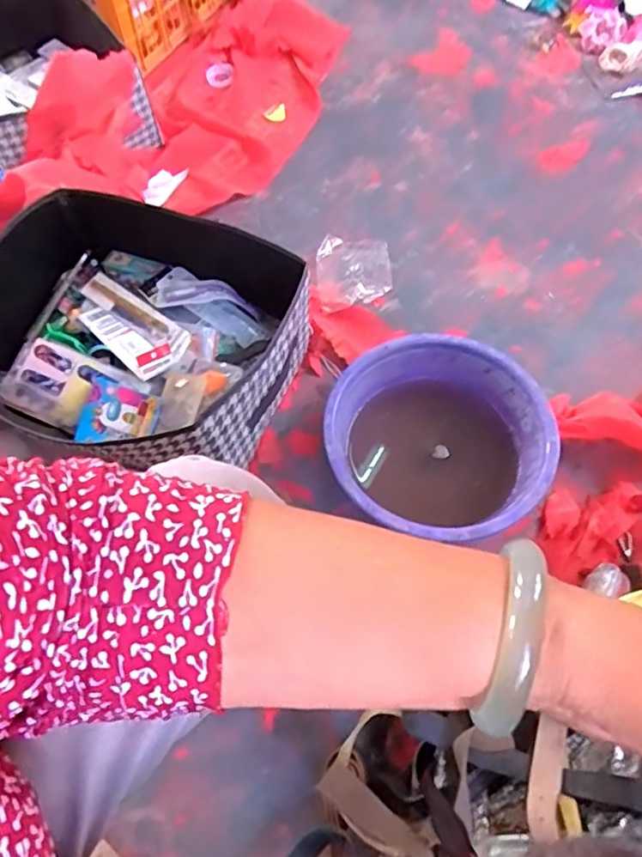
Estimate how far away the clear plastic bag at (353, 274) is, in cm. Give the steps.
Opposite edges: (314, 270), (392, 270)
Actual size ≈ 13.1 cm
Size in pixels = 392 − 314 = 78 px
Focal length ≈ 600 px
Distance = focal length × actual size / size in pixels = 600 × 13.1 / 78 = 100.8 cm
